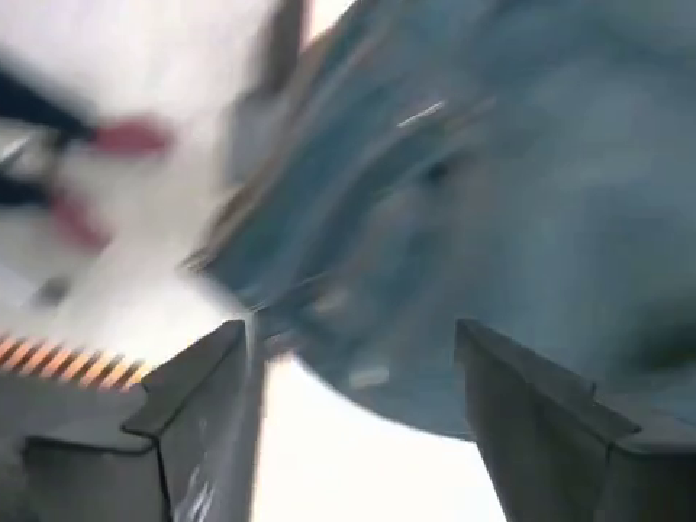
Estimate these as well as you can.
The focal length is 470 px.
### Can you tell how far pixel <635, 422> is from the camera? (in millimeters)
The distance from the camera to pixel <635, 422> is 66 millimeters.

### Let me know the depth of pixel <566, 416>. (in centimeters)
From the lens, pixel <566, 416> is about 7.3 centimeters away.

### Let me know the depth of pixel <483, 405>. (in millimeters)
Pixel <483, 405> has a depth from the camera of 100 millimeters.

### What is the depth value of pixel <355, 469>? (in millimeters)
Pixel <355, 469> has a depth from the camera of 276 millimeters.

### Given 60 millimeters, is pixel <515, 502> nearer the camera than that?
No

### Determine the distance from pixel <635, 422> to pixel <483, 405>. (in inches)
Going straight from pixel <635, 422> to pixel <483, 405> covers 1.4 inches.

